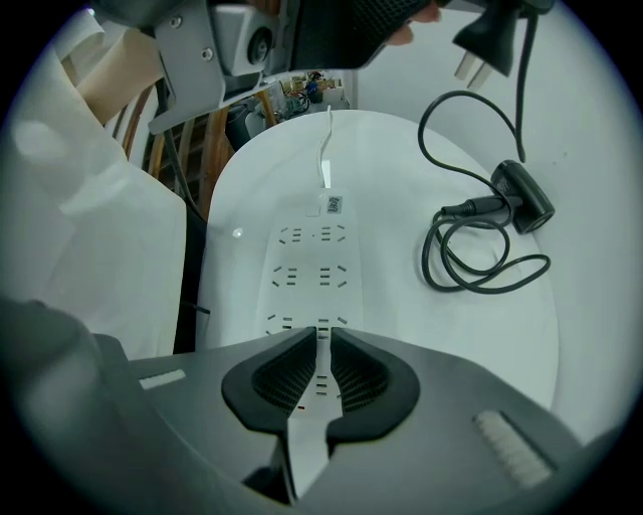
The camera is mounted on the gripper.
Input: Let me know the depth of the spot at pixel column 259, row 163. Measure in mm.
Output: approximately 263mm
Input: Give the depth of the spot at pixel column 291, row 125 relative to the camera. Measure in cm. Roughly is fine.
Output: approximately 34cm
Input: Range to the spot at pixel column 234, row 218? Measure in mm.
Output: approximately 204mm
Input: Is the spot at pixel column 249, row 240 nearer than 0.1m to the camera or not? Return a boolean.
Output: false
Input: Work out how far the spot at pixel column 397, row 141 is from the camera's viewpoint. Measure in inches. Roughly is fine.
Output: approximately 10in
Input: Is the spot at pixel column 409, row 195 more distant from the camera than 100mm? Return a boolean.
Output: true
